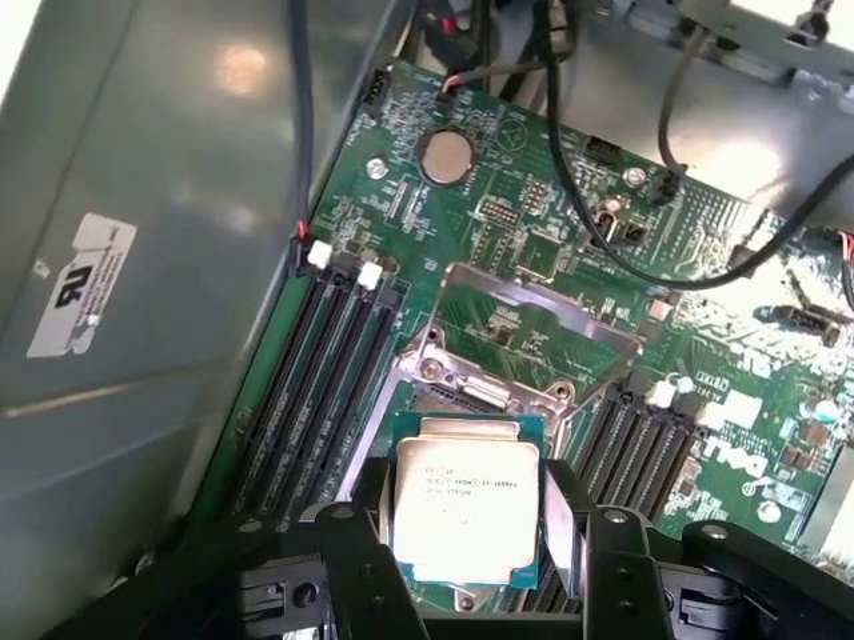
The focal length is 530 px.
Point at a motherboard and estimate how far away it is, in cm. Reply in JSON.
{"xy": [535, 252], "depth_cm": 20.9}
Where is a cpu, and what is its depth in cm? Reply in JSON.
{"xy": [463, 512], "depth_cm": 14.2}
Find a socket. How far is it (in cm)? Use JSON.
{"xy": [446, 398], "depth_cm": 20.7}
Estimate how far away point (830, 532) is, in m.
0.196
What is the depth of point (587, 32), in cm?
22.0
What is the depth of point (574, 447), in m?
0.209
